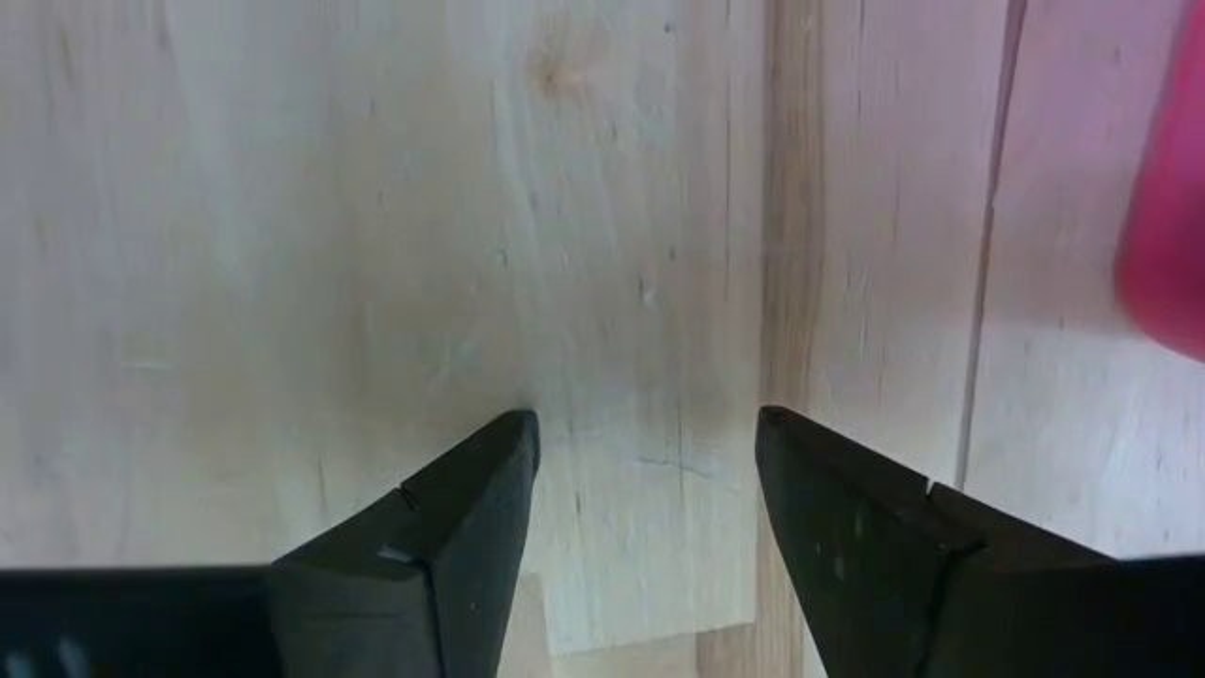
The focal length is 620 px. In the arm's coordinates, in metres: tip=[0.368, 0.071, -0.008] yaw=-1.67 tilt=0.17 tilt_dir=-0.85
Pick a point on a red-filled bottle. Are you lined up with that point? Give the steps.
Red-filled bottle: pixel (1160, 260)
Where the gripper would land: (656, 437)
Offset right in the picture ≈ 0.094 m
Offset up in the picture ≈ 0.032 m
Picture right, in the arm's axes = (cos(yaw), sin(yaw)) = (cos(-1.67), sin(-1.67)) = (-0.099, -0.995)
Picture up, in the arm's axes = (-sin(yaw), cos(yaw)) = (0.995, -0.099)
Move = offset right · picture right + offset up · picture up = 0.094 · (-0.099, -0.995) + 0.032 · (0.995, -0.099) = (0.023, -0.097) m
Target = tip + move = (0.368, 0.071) + (0.023, -0.097) = (0.391, -0.026) m
Distance to move = √(0.023² + (-0.097)²) = 0.100 m
Lined up (within 0.02 m)? 0.100 ≥ 0.02, so no
